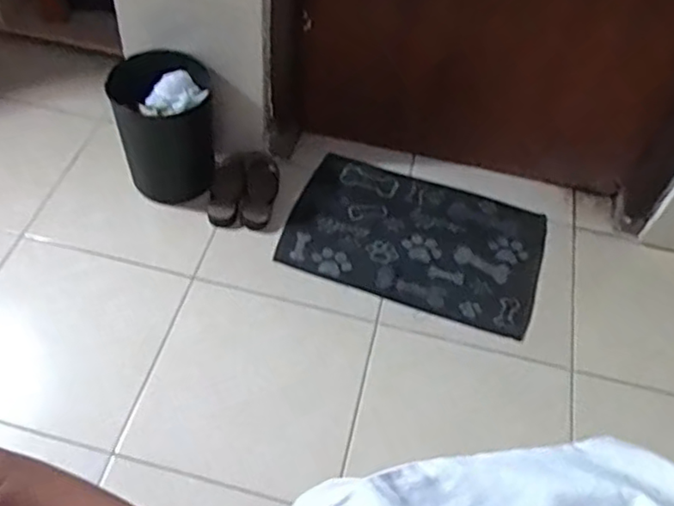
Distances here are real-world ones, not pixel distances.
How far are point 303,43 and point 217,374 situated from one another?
81.1 centimetres

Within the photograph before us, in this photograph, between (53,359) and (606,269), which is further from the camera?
(606,269)

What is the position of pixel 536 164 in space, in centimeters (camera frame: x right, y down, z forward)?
(50.8, -22.5, 169.9)

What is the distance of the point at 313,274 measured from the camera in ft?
4.75

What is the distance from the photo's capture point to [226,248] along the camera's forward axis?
1460 mm

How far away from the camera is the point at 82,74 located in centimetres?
187.4

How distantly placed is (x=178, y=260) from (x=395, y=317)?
48.5 centimetres

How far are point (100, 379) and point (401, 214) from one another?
755 mm

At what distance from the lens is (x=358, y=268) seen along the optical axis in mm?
1470

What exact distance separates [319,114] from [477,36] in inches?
17.39

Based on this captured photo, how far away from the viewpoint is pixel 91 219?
144.9cm

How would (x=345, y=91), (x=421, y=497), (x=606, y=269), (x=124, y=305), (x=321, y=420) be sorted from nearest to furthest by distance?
(x=421, y=497) < (x=321, y=420) < (x=124, y=305) < (x=606, y=269) < (x=345, y=91)

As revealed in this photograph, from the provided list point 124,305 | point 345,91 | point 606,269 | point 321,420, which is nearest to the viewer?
point 321,420

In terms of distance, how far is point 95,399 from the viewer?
1264 mm

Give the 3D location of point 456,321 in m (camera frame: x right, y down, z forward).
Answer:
(0.250, 0.144, 1.390)

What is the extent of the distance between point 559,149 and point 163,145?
3.165ft

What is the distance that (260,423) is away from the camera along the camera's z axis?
124.4 centimetres

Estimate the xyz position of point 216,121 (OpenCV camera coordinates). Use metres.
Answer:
(-0.257, -0.279, 1.388)

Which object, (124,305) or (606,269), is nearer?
(124,305)

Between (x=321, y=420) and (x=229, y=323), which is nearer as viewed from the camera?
(x=321, y=420)

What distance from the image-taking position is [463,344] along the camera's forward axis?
1.34 metres

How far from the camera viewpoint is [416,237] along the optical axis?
152.0cm

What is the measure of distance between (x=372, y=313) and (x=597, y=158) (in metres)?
0.70
